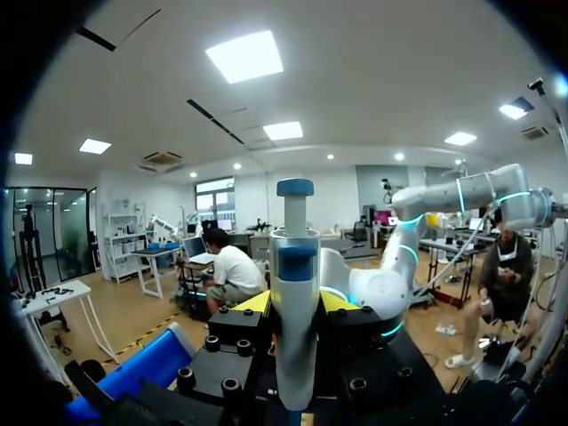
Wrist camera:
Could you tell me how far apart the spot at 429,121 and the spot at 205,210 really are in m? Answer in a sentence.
The straight-line distance between the spot at 429,121 and the spot at 205,210 is 6.32 meters.
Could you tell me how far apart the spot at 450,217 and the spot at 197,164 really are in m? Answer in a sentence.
The straight-line distance between the spot at 450,217 and the spot at 197,164 is 6.25 meters.
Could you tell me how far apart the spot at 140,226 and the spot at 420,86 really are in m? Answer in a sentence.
The straight-line distance between the spot at 140,226 and the spot at 420,86 is 6.05 meters.
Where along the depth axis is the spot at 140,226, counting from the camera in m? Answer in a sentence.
The distance between the camera and the spot at 140,226 comes out to 3.79 meters.
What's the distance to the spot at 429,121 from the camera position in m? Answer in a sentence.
The distance from the camera to the spot at 429,121 is 2.17 meters.
